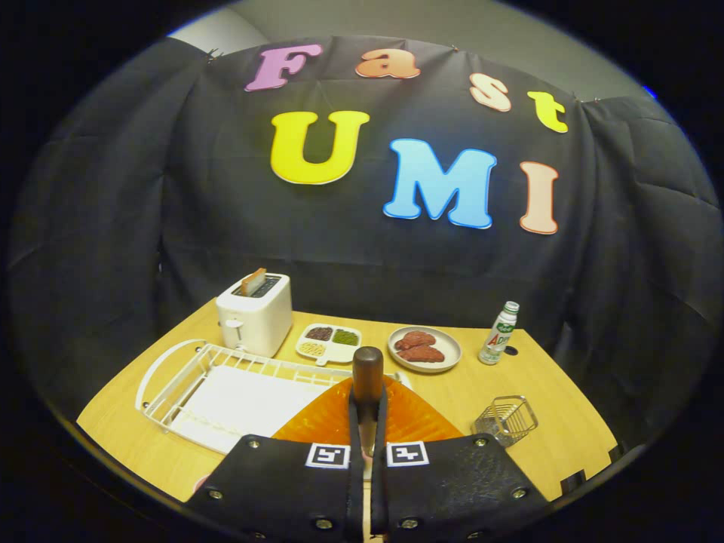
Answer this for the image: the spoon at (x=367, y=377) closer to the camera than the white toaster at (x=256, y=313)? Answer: yep
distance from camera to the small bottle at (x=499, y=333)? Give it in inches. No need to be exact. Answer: 21 inches
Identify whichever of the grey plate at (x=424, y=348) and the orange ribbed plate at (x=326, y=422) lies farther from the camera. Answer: the grey plate
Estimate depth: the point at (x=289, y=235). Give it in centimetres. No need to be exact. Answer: 79 centimetres
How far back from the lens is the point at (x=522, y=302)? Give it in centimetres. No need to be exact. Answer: 80 centimetres
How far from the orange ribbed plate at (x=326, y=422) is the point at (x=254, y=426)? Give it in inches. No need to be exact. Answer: 15 inches
